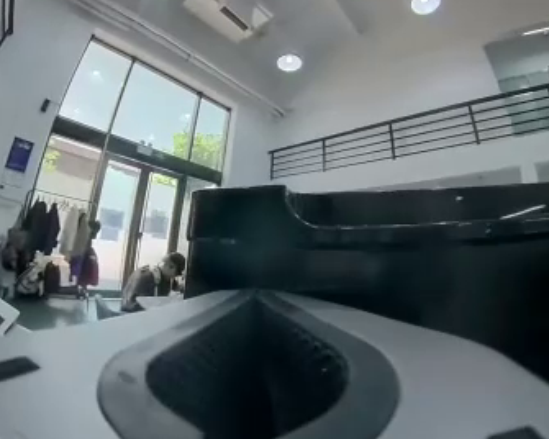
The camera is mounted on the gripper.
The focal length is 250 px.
<question>is the camera less than 2 m away from the door at 158,218
A. No
B. Yes</question>
<answer>A</answer>
<question>Which has the larger depth value, pixel 163,97 or pixel 41,82?
A. pixel 41,82
B. pixel 163,97</question>
<answer>B</answer>
<question>Please tell me the depth of pixel 249,27 as seen from the camera.
A. 3.30 m
B. 2.30 m
C. 6.78 m
D. 4.73 m</question>
<answer>A</answer>
